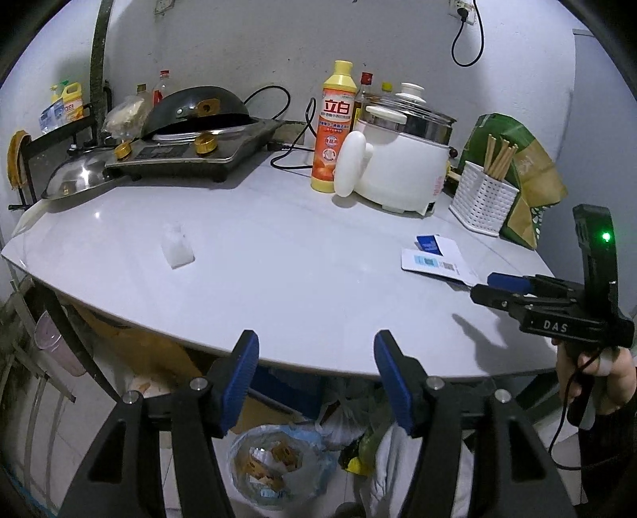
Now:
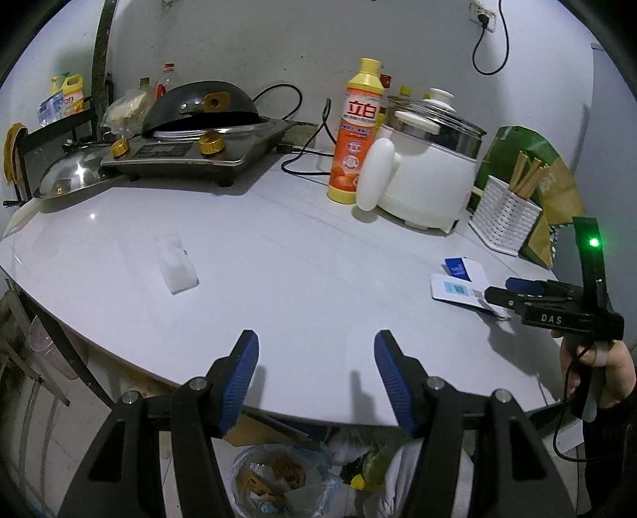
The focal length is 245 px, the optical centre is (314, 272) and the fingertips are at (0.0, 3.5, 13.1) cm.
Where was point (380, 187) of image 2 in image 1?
[354, 175]
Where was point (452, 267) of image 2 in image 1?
[424, 244]
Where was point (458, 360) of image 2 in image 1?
[430, 325]
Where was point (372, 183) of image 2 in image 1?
[346, 172]
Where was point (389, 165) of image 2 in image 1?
[361, 155]
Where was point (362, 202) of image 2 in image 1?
[339, 189]
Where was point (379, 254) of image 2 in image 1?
[355, 234]
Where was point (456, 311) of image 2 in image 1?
[426, 281]
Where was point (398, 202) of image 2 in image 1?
[374, 188]
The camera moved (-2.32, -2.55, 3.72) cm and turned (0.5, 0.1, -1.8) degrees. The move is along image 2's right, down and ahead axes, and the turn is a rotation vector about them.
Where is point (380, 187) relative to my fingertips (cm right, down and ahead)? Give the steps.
In image 1: (354, 175)
Lens distortion: small
Corrected for the turn = (354, 175) rotated by (-0.5, -0.1, 1.8) degrees = (356, 179)
Shift in x = 356 - 380 = -24 px
Pixels from centre = 356 - 314 = 42 px
Depth = (focal length * move right - pixels from centre * move ahead) / shift = (245 * (-2.32) - 42 * 3.72) / (-24) = (-568.4 - 156.24) / (-24) = -724.64 / (-24) = 30.2 cm
Right of the camera ≈ 8.7 cm
Down from the camera ≈ -11.2 cm
From the fingertips = (right, down, depth) - fingertips = (8.7, -11.2, 30.2) - (0.0, 3.5, 13.1) = (8.7, -14.7, 17.1) cm
Between the fingers? no
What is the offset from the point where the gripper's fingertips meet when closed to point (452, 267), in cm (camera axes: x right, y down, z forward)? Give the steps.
In image 1: (424, 244)
Lens distortion: too large to triangulate
Depth ≈ 28.2 cm
Right of the camera ≈ 17.9 cm
Down from the camera ≈ -0.6 cm
From the fingertips = (right, down, depth) - fingertips = (17.9, -0.6, 28.2) - (0.0, 3.5, 13.1) = (17.9, -4.1, 15.1) cm
Between the fingers? no
